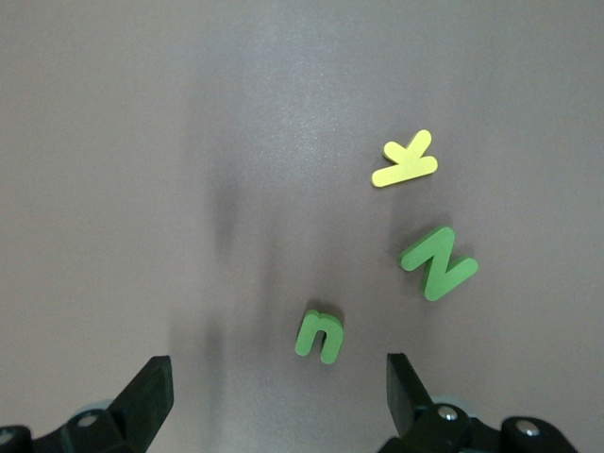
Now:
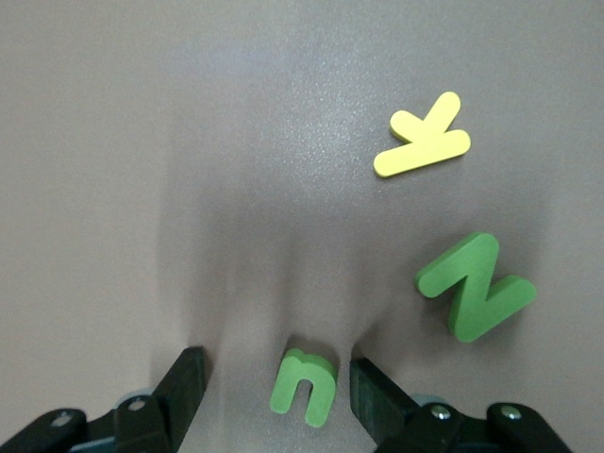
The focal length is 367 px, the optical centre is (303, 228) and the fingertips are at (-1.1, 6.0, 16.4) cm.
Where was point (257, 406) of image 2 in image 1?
[285, 350]
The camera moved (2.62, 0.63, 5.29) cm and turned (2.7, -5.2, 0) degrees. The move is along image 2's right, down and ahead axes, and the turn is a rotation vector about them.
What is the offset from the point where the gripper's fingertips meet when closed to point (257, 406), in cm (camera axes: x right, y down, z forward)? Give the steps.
Match in image 1: (285, 350)
Lens distortion: small
With the camera's turn undone = (285, 350) rotated by (-2.7, 5.2, 0) degrees = (318, 369)
Parallax in x = 318 - 257 = 61 px
Pixels from centre = 318 - 303 = 15 px
Depth = (focal length · move right - pixels from centre · move ahead) / parallax = (367 · 2.62 - 15 · 5.29) / 61 = (961.54 - 79.35) / 61 = 882.19 / 61 = 14.5 cm
Right of the camera = (x - centre x) · depth / focal length = (257 - 303) · 14.5 / 367 = -1.8 cm
Down from the camera = (y - centre y) · depth / focal length = (406 - 228) · 14.5 / 367 = 7.0 cm
From the fingertips = (right, down, depth) - fingertips = (-1.8, 7.0, 14.5) - (-1.1, 6.0, 16.4) = (-0.7, 1.0, -1.9) cm
Between the fingers? yes
